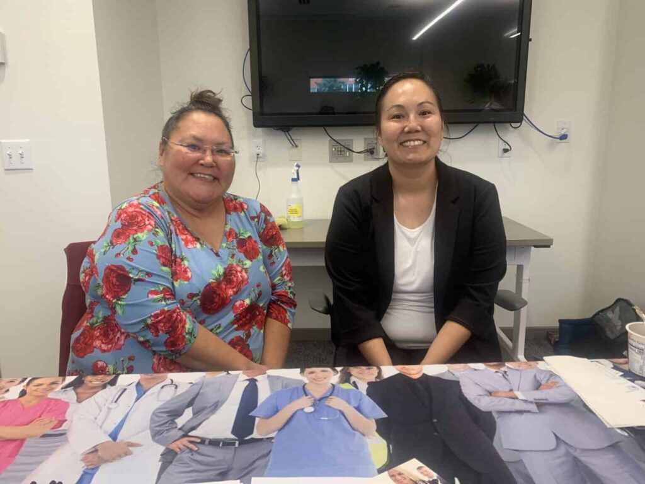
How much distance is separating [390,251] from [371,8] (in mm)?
1425

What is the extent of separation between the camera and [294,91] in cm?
219

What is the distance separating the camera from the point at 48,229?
1.71 m

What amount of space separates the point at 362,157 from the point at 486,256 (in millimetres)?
1201

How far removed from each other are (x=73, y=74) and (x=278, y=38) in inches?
38.2

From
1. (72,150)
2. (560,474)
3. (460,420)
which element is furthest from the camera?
(72,150)

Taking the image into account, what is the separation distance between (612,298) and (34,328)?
273cm

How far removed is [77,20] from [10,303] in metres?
1.14

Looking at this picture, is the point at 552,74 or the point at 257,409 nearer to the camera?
the point at 257,409

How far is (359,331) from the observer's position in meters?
1.27

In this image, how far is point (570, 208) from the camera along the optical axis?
2.36m

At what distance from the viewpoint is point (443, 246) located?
1245mm

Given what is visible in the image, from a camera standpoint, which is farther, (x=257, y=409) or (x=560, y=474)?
(x=257, y=409)

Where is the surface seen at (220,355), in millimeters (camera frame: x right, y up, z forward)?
(-248, -277, 1046)

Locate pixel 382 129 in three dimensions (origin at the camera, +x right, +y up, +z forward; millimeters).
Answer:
(176, 329, 1255)

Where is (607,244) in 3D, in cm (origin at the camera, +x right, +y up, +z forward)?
(151, -2, 227)

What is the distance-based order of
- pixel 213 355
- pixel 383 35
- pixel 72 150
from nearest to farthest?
pixel 213 355
pixel 72 150
pixel 383 35

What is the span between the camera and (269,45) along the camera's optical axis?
2146mm

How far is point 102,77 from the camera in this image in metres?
1.66

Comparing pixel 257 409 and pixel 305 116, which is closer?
pixel 257 409

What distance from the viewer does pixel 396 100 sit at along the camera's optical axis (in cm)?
122

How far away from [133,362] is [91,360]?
0.11 m

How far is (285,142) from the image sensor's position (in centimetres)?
232
